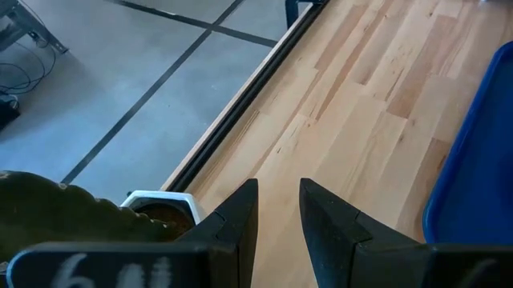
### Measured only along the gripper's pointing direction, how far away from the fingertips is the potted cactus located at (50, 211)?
The potted cactus located at (50, 211) is 1.4 inches ahead.

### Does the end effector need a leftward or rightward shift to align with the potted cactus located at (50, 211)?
Going by the photo, left.

